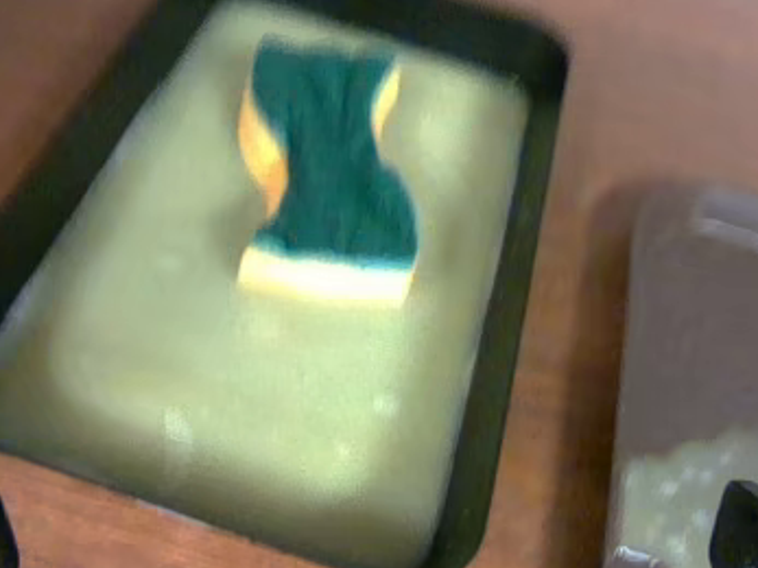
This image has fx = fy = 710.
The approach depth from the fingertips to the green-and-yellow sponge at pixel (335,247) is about 17.5 centimetres.
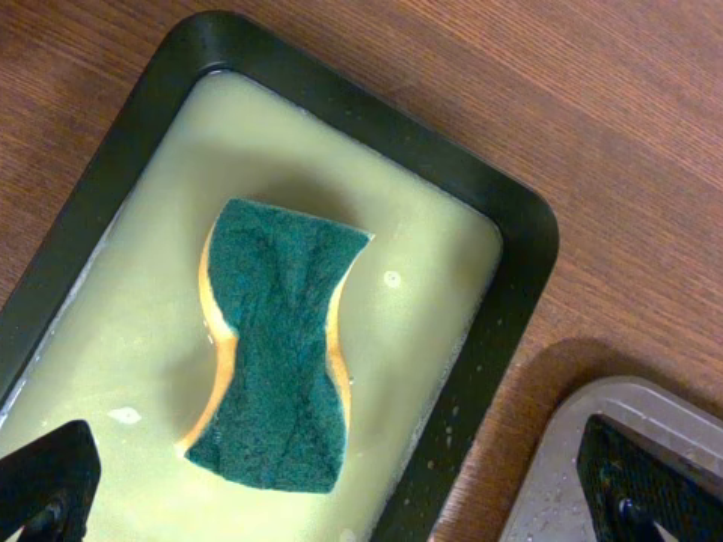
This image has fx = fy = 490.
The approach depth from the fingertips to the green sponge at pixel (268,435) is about 8.0 centimetres.
